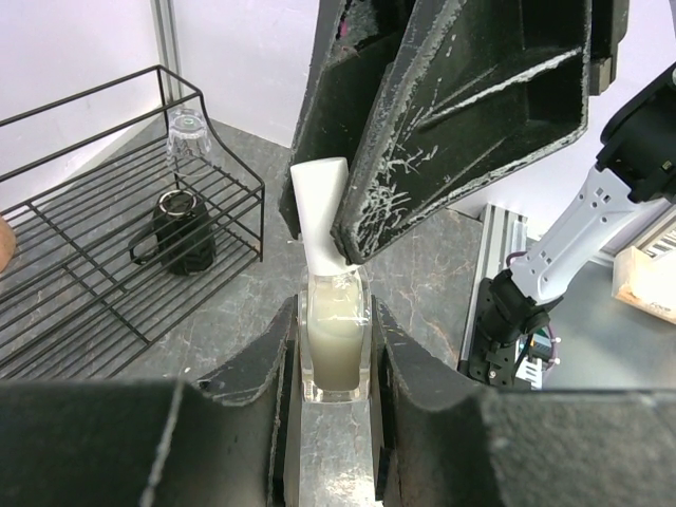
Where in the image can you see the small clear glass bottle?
(336, 354)

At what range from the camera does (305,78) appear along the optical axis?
0.805 metres

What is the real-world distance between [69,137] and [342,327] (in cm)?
78.7

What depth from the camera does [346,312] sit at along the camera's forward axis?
0.112 metres

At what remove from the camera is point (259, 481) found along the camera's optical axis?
65mm

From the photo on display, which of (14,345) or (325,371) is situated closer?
(325,371)

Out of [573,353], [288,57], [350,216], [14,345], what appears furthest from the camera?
[288,57]

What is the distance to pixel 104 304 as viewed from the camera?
577mm

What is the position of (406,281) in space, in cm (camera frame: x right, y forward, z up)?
(10.6, 70.9, -4.5)

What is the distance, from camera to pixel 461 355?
2.098ft

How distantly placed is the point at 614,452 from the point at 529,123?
11.3cm

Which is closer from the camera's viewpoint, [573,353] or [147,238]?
[147,238]

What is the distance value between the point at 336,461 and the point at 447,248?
0.428 m

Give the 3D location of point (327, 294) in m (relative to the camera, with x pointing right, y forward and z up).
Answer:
(-0.005, 0.115, -0.011)

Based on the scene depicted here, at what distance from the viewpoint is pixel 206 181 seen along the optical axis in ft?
2.516

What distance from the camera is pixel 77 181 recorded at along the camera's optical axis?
0.704 m

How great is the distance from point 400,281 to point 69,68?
63.8 cm

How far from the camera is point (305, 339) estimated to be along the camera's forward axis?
11.4 cm
